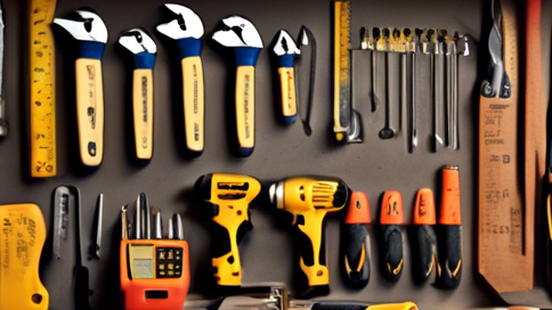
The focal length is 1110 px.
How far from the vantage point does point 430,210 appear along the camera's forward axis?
2.01 m

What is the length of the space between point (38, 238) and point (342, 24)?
26.5 inches

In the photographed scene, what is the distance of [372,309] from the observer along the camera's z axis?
1.77m

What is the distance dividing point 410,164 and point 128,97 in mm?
531

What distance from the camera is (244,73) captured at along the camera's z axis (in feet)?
6.64

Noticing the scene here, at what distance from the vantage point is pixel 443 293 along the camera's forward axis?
2.05m

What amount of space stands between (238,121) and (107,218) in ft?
1.00

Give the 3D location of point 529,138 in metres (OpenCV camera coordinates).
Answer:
(0.46, -0.03, 2.00)

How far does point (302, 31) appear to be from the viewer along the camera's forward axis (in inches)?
80.1

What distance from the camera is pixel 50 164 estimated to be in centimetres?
205

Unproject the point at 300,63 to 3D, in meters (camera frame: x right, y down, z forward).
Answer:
(0.05, -0.17, 2.04)

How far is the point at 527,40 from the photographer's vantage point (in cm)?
199

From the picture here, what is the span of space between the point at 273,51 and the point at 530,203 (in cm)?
55

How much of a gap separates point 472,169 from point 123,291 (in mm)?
667

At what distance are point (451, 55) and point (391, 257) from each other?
0.39 m

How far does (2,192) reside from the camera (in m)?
2.08

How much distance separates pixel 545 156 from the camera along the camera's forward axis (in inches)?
78.8

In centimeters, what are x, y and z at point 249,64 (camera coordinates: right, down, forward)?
(-5, -16, 202)
